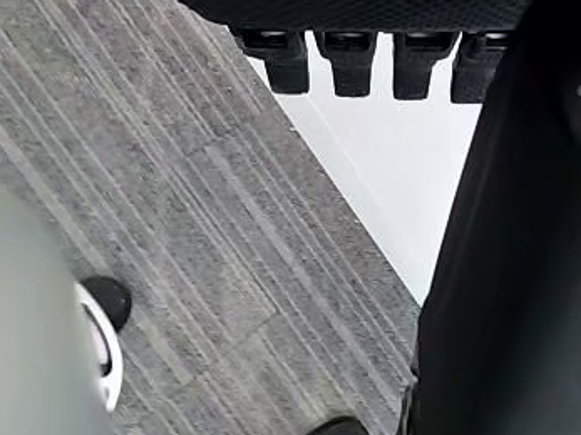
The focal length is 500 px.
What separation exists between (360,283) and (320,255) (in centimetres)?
6.4

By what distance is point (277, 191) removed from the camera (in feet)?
2.059

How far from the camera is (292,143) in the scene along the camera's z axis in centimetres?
63.6

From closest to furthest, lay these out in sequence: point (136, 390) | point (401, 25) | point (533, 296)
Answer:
point (533, 296)
point (401, 25)
point (136, 390)

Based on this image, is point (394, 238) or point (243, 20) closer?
point (243, 20)

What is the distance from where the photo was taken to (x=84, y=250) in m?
0.588

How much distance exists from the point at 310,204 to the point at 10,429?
48.3 centimetres

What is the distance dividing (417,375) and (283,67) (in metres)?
0.091

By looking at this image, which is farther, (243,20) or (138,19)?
(138,19)

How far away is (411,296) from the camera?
649mm

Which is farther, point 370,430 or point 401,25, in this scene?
point 370,430

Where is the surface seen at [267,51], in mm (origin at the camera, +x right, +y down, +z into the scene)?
(-5, -40, 120)

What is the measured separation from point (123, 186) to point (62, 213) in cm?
6.4

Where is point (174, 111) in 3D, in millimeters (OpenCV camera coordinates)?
(-133, -127, 613)

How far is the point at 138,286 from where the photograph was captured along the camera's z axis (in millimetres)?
593

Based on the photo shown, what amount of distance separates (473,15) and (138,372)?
0.580 meters

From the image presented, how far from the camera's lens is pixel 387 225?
0.581 m

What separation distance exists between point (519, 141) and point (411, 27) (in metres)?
0.042

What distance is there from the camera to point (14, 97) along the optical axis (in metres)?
0.586

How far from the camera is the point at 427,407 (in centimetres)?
6.0

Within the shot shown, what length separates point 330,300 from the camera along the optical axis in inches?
24.69

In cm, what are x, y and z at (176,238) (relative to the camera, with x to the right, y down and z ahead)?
(-12.5, 2.2, 60.3)

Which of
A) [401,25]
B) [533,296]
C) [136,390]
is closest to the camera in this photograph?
[533,296]
